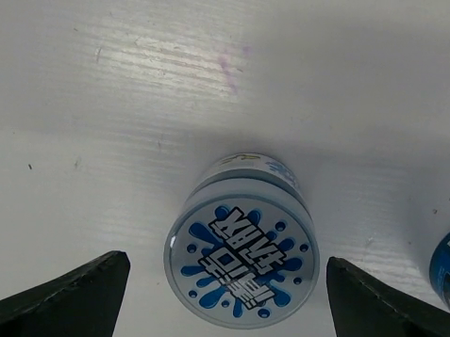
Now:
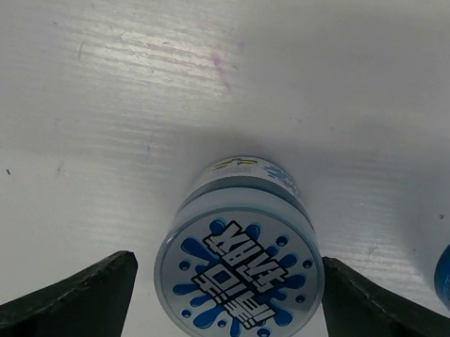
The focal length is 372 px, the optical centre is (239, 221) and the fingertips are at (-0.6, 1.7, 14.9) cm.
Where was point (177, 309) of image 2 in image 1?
[185, 289]
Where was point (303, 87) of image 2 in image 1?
[304, 89]
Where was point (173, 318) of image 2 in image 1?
[180, 298]
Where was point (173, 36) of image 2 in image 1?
[183, 41]
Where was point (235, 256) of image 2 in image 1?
[238, 240]
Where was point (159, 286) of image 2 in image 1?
[169, 267]
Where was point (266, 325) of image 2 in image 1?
[266, 305]
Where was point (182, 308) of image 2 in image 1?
[189, 288]
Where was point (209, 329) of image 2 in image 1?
[214, 309]
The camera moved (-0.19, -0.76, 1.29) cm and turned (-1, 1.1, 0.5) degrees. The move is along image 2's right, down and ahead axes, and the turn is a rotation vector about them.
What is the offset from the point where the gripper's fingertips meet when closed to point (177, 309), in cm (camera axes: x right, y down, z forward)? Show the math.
In image 1: (185, 289)
Lens distortion: small
With the camera's turn undone = (185, 289) rotated by (1, -1.1, -0.5) degrees = (178, 283)
Shift in y = 283 − 309 = -26 px
Pixels from centre = 283 − 221 = 62 px
Depth = (focal length × move down − pixels from centre × move ahead) ÷ shift = (372 × (-0.76) − 62 × 1.29) ÷ (-26) = (-282.72 − 79.98) ÷ (-26) = -362.7 ÷ (-26) = 13.9 cm
Right of the camera = (x − centre x) × depth ÷ focal length = (177 − 239) × 13.9 ÷ 372 = -2.3 cm
Down from the camera = (y − centre y) × depth ÷ focal length = (309 − 221) × 13.9 ÷ 372 = 3.3 cm
From the fingertips = (right, down, depth) − fingertips = (-2.3, 3.3, 13.9) − (-0.6, 1.7, 14.9) = (-1.7, 1.6, -1.0) cm
Between the fingers? yes
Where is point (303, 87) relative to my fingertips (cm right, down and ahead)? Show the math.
In image 1: (304, 89)
Lens distortion: small
With the camera's turn undone = (304, 89) rotated by (1, -1.1, -0.5) degrees = (296, 82)
Shift in x = 296 − 303 = -7 px, too small to triangulate
Depth by eye ≈ 17.6 cm
Right of the camera = (x − centre x) × depth ÷ focal length = (303 − 239) × 17.6 ÷ 372 = 3.0 cm
Down from the camera = (y − centre y) × depth ÷ focal length = (87 − 221) × 17.6 ÷ 372 = -6.3 cm
From the fingertips = (right, down, depth) − fingertips = (3.0, -6.3, 17.6) − (-0.6, 1.7, 14.9) = (3.6, -8.0, 2.7) cm
Between the fingers? no
